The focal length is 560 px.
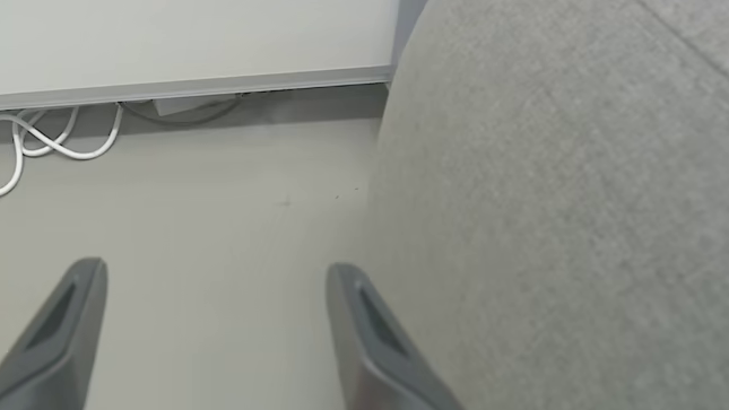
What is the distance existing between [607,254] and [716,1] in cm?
7.0

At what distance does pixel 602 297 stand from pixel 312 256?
407 millimetres

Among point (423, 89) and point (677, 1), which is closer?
point (677, 1)

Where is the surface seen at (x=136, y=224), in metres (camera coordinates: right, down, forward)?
(-0.234, 0.018, 0.541)

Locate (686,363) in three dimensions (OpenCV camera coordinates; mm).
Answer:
(61, 31, 121)

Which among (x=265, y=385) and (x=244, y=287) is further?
(x=244, y=287)

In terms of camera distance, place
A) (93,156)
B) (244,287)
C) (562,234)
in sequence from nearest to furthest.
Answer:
(562,234)
(244,287)
(93,156)

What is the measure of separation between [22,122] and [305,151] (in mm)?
352

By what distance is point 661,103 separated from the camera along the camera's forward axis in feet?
0.496

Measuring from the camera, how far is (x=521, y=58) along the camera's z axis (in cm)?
19.9

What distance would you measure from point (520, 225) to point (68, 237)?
0.483 metres

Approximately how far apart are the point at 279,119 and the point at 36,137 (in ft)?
0.992

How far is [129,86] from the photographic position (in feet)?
1.910

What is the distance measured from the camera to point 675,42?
159mm

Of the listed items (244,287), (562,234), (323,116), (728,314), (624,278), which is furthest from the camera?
(323,116)

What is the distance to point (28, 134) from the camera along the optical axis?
620 mm

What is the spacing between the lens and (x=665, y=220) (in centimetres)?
13.7

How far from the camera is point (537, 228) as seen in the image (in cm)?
16.9

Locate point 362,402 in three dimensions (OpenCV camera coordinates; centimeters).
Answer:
(0.0, 2.9, 8.3)

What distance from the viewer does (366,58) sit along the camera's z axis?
24.66 inches

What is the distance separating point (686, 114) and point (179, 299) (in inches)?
16.66

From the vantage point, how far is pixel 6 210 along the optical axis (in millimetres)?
533

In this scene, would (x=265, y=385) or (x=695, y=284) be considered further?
(x=265, y=385)
